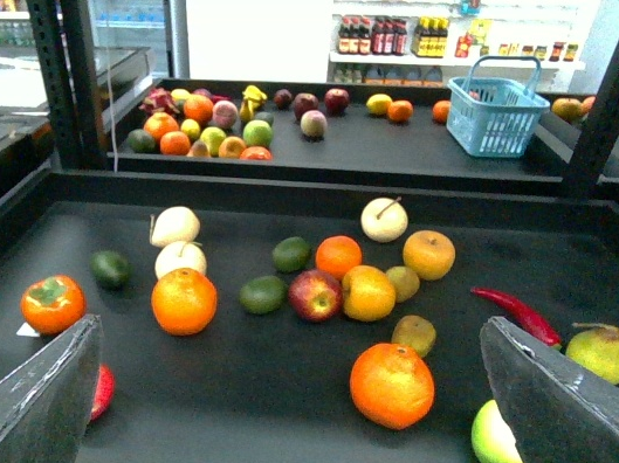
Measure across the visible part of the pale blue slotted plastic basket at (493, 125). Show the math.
Actual span ≈ 25.6 cm
Edge pixels: (451, 105), (549, 108)
Apparent span = √((549 - 451)² + (108 - 105)²) = 98 px
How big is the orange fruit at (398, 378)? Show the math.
Actual span ≈ 9.5 cm
Edge pixels: (363, 414), (419, 358)
Apparent span = √((419 - 363)² + (414 - 358)²) = 79 px
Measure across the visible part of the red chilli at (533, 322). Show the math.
Actual span ≈ 14.3 cm
Edge pixels: (486, 289), (561, 343)
Apparent span = √((561 - 486)² + (343 - 289)²) = 92 px
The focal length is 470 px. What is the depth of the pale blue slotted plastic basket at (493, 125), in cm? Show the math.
Depth = focal length · actual span / apparent span = 470 · 25.6 / 98 = 122.8 cm
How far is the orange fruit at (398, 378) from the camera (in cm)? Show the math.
Depth = focal length · actual span / apparent span = 470 · 9.5 / 79 = 56.5 cm
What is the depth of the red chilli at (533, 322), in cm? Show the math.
Depth = focal length · actual span / apparent span = 470 · 14.3 / 92 = 73.1 cm
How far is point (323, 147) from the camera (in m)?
1.331
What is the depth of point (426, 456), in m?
0.532
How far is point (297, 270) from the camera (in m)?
0.831
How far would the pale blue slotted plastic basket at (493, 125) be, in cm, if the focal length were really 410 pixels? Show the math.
Depth = focal length · actual span / apparent span = 410 · 25.6 / 98 = 107.1 cm
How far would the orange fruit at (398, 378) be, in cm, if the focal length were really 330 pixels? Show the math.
Depth = focal length · actual span / apparent span = 330 · 9.5 / 79 = 39.7 cm
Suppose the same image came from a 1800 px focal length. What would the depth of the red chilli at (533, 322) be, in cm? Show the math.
Depth = focal length · actual span / apparent span = 1800 · 14.3 / 92 = 279.8 cm
